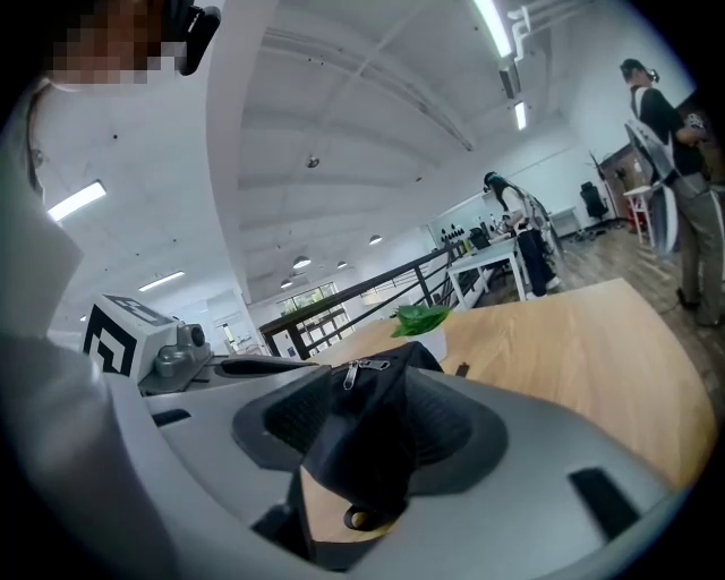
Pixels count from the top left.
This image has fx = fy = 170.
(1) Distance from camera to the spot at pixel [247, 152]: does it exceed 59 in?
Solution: yes
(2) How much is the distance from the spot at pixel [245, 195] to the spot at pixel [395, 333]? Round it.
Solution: 407 cm
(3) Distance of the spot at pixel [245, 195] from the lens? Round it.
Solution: 288 cm
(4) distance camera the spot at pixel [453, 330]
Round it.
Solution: 52 cm
